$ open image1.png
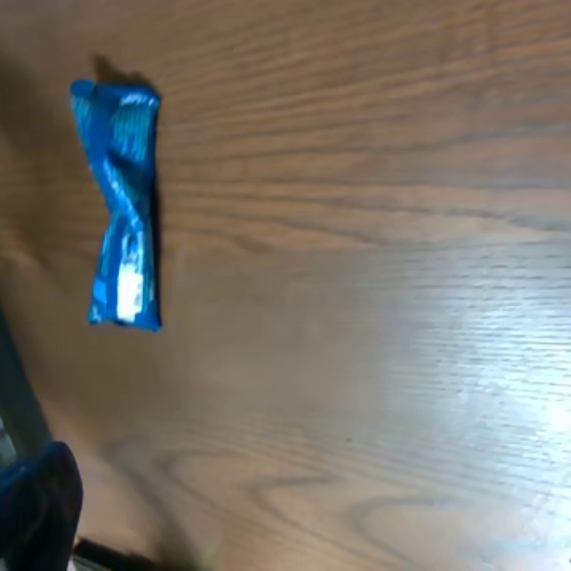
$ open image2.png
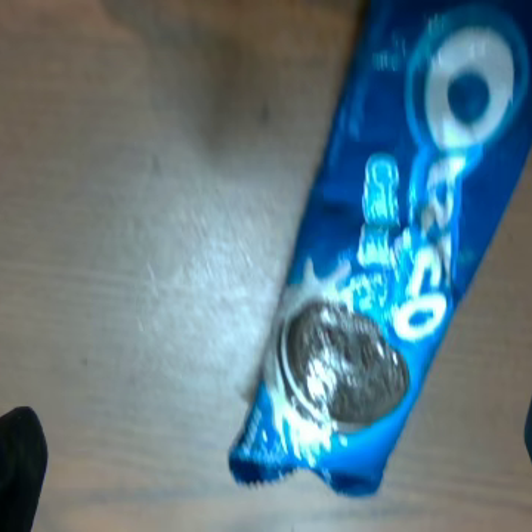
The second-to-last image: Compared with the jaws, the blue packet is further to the left in the image.
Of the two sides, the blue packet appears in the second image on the right.
